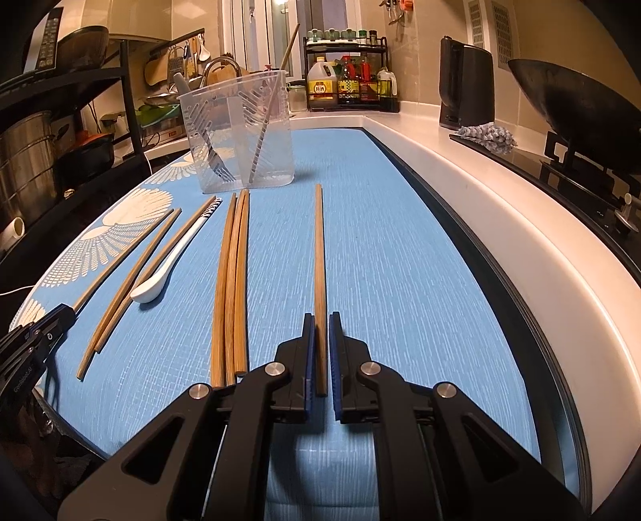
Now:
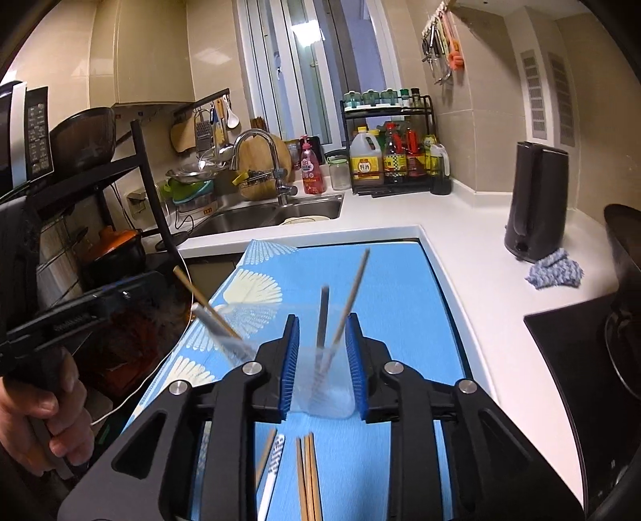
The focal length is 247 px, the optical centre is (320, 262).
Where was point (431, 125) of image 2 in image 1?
[385, 61]
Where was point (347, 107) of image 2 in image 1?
[309, 41]
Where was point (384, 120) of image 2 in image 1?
[342, 55]
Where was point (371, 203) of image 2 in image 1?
[323, 113]
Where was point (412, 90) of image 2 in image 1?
[369, 32]
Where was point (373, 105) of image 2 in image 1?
[332, 40]
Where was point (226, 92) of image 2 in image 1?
[202, 31]
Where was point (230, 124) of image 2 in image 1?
[202, 58]
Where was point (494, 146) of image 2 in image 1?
[436, 67]
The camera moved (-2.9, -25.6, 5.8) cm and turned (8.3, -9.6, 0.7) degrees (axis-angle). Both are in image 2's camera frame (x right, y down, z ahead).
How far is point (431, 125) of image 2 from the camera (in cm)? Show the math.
In image 1: (385, 61)
Lens distortion: too large to triangulate
Depth ≈ 90.1 cm
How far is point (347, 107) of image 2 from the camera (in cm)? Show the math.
In image 1: (309, 41)
Lens distortion: too large to triangulate
Depth ≈ 88.0 cm
